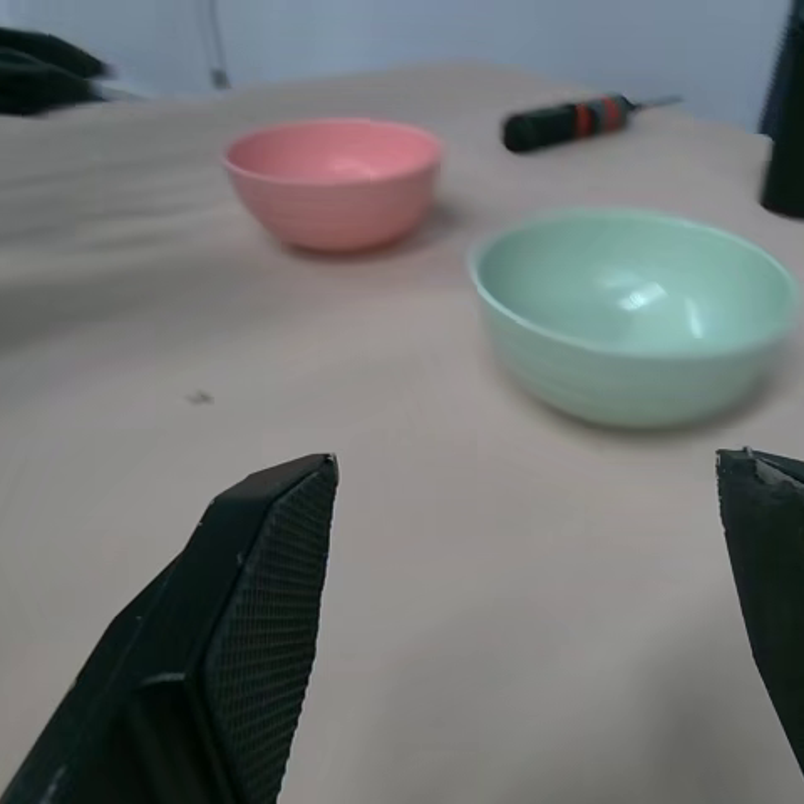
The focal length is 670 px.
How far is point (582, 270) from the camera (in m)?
0.319
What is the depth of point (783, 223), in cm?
47.2
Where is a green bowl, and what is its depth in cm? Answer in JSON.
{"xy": [632, 312], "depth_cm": 31.9}
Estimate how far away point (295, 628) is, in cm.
7.9
